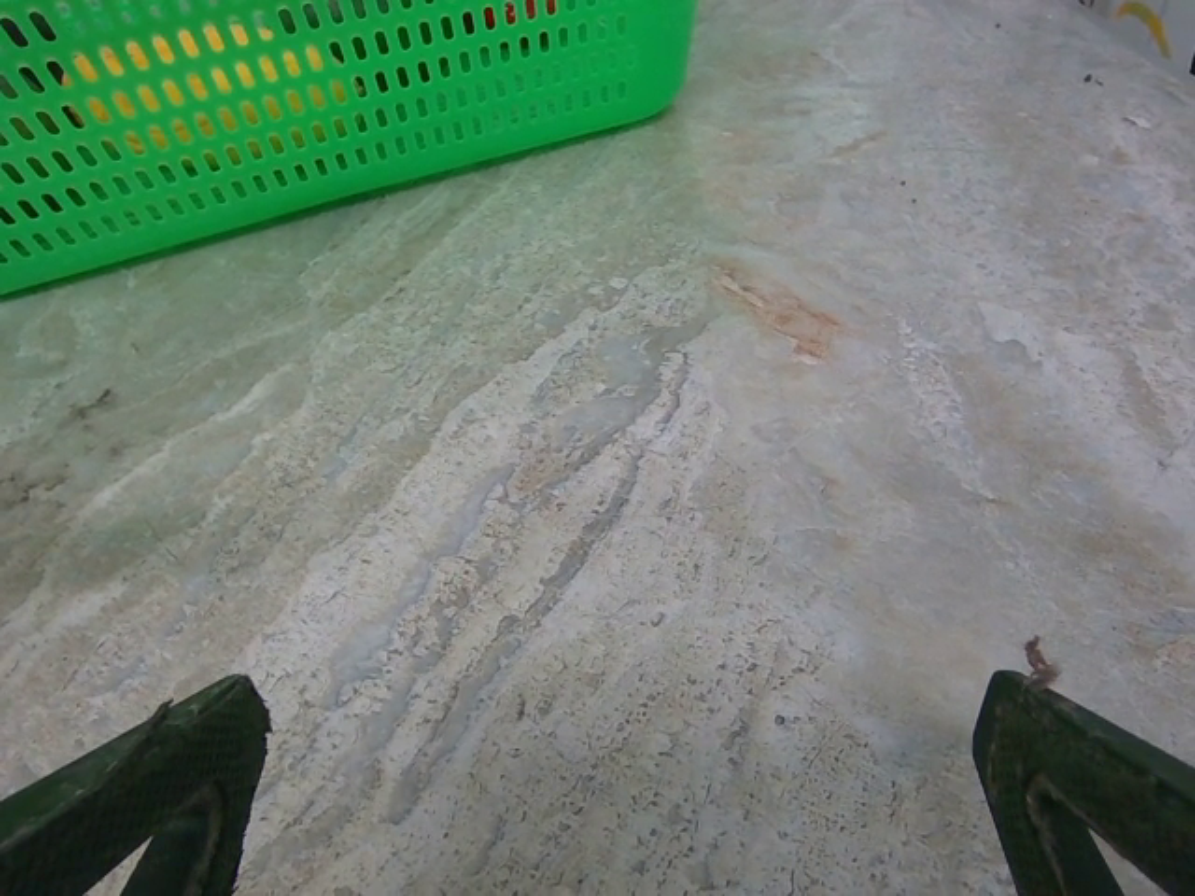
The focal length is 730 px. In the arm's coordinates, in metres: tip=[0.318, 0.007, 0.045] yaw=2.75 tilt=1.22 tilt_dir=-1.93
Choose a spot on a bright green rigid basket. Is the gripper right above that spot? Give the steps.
Bright green rigid basket: at (168, 122)
Spot straight below the gripper: (641, 812)
Offset right in the picture ≈ -0.140 m
Offset up in the picture ≈ 0.189 m
Picture right, in the arm's axes = (cos(yaw), sin(yaw)) = (cos(2.75), sin(2.75)) = (-0.924, 0.382)
Picture up, in the arm's axes = (-sin(yaw), cos(yaw)) = (-0.382, -0.924)
Move = offset right · picture right + offset up · picture up = -0.140 · (-0.924, 0.382) + 0.189 · (-0.382, -0.924) = (0.057, -0.228) m
Goal = tip + move = (0.318, 0.007) + (0.057, -0.228) = (0.375, -0.221) m
Length of the move = √(0.057² + (-0.228)²) = 0.235 m
Lined up (within 0.02 m)? 0.235 ≥ 0.02, so no
